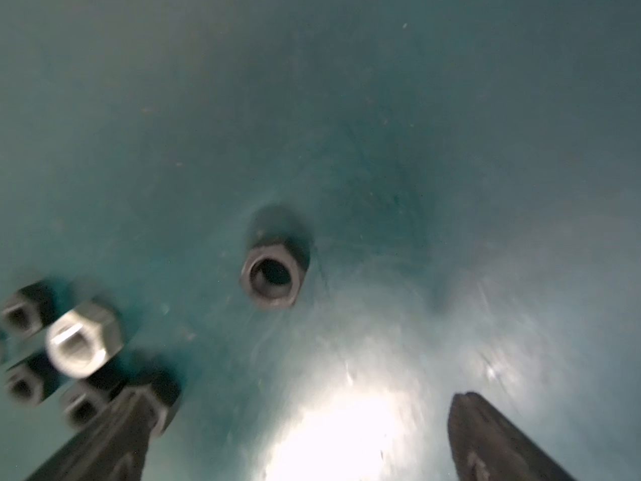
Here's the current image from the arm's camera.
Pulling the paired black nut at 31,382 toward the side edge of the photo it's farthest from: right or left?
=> right
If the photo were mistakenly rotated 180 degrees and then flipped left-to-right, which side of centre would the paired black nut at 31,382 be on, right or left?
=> left
